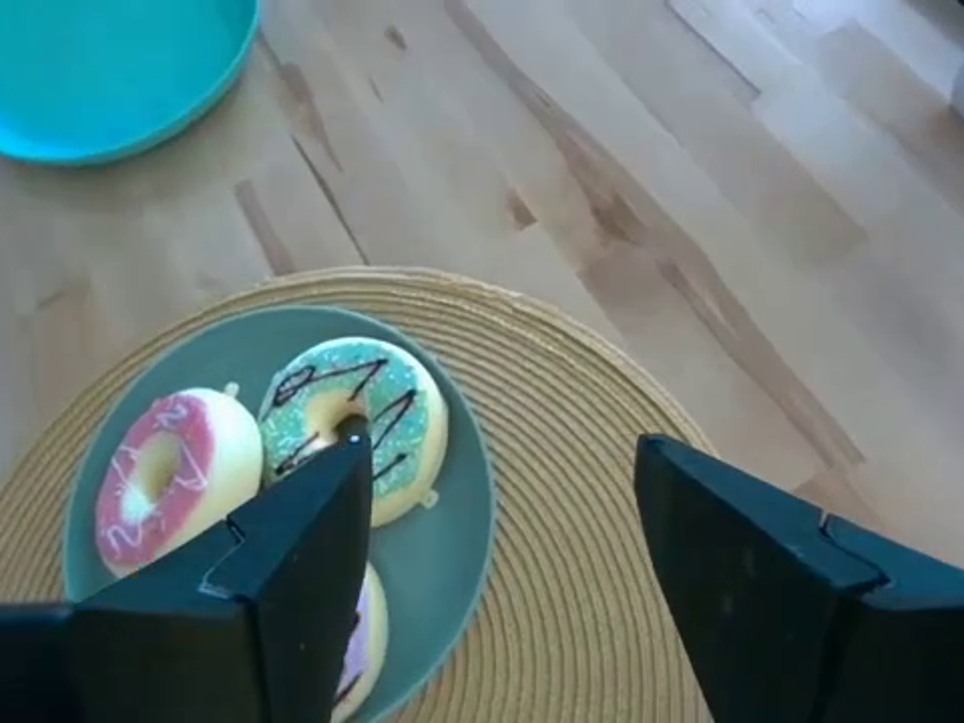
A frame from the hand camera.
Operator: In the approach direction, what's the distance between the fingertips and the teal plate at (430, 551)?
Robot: Roughly 12.8 cm.
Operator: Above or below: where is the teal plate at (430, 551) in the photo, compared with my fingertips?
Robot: In the photo, the teal plate at (430, 551) is below the fingertips.
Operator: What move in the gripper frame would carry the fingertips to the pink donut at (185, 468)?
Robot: It's 11.2 cm left, 6.9 cm down and 12.0 cm forward in the gripper's frame.
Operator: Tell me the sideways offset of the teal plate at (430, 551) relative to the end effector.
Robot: Something like 2.1 cm left.
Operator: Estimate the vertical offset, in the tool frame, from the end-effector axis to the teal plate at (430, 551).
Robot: The teal plate at (430, 551) is 11.1 cm down.
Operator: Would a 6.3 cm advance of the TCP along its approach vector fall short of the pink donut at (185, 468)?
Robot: Yes
